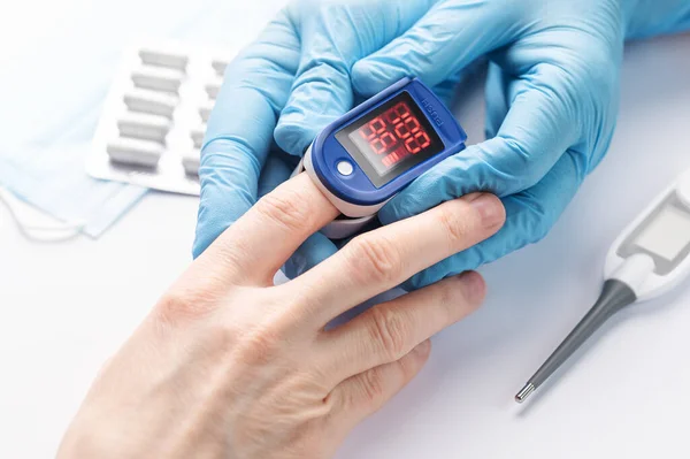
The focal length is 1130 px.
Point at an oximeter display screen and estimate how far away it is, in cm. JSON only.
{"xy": [391, 139], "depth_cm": 40.0}
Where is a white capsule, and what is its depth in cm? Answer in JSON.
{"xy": [135, 152], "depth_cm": 47.0}
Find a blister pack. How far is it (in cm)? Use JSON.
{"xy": [158, 117], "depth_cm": 48.0}
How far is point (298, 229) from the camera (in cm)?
38.9
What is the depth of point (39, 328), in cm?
43.5
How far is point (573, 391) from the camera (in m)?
0.410
